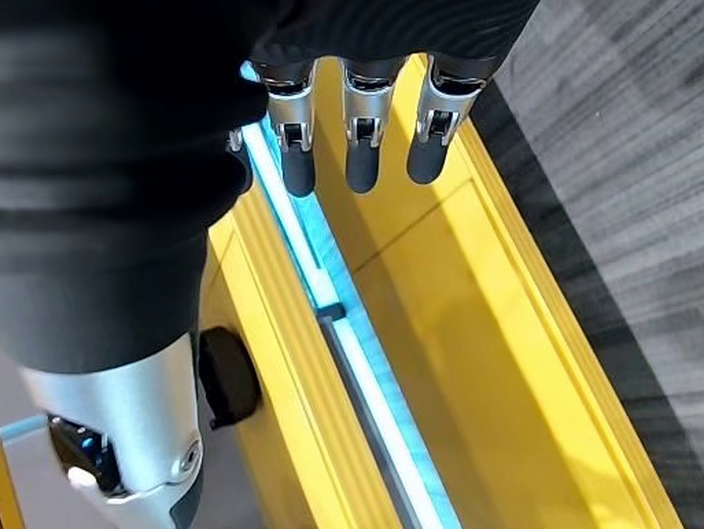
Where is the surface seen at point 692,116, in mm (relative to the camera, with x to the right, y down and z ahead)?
(430, -187, 556)

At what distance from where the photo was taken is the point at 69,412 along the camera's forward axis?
71mm

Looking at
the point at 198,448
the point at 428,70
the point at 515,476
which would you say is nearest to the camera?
the point at 198,448

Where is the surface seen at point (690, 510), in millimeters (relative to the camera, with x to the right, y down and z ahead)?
(509, 369, 662)

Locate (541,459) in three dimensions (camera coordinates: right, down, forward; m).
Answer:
(0.271, 0.279, 0.632)

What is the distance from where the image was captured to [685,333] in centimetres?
62.1

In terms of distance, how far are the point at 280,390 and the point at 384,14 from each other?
1.259ft

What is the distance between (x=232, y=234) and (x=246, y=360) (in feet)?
0.454

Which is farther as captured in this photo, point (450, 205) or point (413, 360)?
point (413, 360)

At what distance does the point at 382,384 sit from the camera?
1.004 metres

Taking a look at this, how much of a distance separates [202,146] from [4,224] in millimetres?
25

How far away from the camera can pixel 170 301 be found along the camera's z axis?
0.067m

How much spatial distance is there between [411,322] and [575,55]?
19.70 inches

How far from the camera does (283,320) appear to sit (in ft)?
1.311

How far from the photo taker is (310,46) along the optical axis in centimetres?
8.3

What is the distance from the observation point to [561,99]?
68.6cm

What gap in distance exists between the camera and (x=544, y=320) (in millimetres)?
576

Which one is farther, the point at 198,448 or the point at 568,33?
the point at 568,33

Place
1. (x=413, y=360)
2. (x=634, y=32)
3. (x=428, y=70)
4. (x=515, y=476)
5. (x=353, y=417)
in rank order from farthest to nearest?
(x=413, y=360) → (x=515, y=476) → (x=634, y=32) → (x=353, y=417) → (x=428, y=70)

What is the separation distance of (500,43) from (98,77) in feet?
0.271

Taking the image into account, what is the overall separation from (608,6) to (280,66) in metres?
0.674

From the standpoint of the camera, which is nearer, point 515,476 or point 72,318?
point 72,318

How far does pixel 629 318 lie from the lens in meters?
0.677
